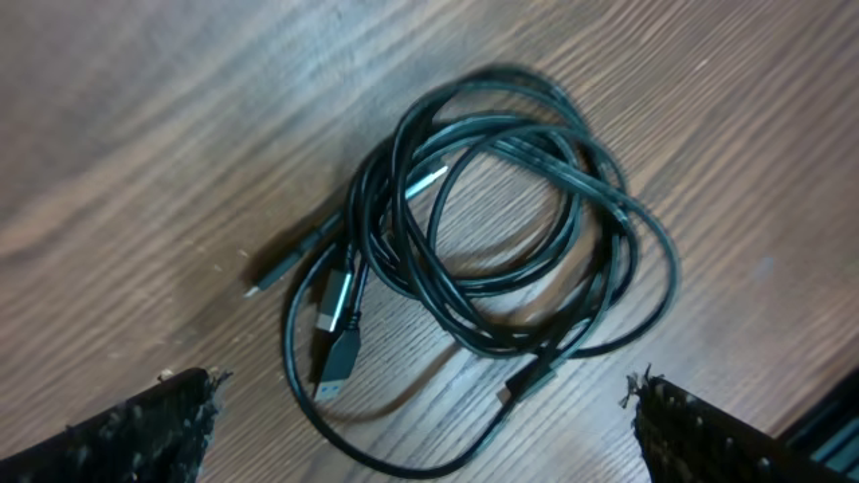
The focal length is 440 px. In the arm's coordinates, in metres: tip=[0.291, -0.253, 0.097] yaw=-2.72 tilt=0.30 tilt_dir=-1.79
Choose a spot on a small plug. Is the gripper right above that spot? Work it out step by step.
Small plug: at (341, 357)
Where the gripper would land: (389, 276)
Gap right in the picture ≈ -0.022 m
Gap up in the picture ≈ -0.039 m
Picture right, in the arm's axes = (cos(yaw), sin(yaw)) = (cos(-2.72), sin(-2.72)) = (-0.912, -0.409)
Picture up, in the arm's axes = (-sin(yaw), cos(yaw)) = (0.409, -0.912)
Move = gap right · picture right + gap up · picture up = -0.022 · (-0.912, -0.409) + (-0.039) · (0.409, -0.912) = (0.004, 0.045) m
Target = tip + move = (0.291, -0.253) + (0.004, 0.045) = (0.295, -0.208) m
Distance to move = √(0.004² + 0.045²) = 0.045 m
Lined up (within 0.02 m)? 0.045 ≥ 0.02, so no
